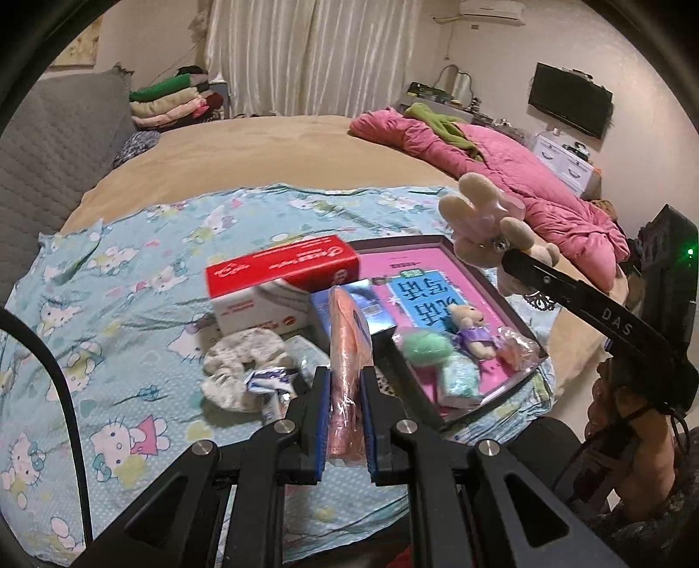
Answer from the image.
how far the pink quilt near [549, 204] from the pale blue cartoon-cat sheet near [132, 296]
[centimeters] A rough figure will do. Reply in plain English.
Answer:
The distance of the pink quilt near [549, 204] from the pale blue cartoon-cat sheet near [132, 296] is about 113 cm.
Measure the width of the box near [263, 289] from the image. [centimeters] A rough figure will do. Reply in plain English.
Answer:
Width-wise, the box near [263, 289] comes in at 10 cm.
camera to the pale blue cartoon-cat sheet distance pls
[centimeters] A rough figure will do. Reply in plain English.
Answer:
The distance between the lens and the pale blue cartoon-cat sheet is 32 cm.
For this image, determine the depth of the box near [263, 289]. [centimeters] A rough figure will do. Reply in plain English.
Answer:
Seen from the camera, the box near [263, 289] lies at a depth of 27 cm.
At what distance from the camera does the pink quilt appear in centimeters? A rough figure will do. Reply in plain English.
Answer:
From where the picture was taken, the pink quilt is about 67 cm away.
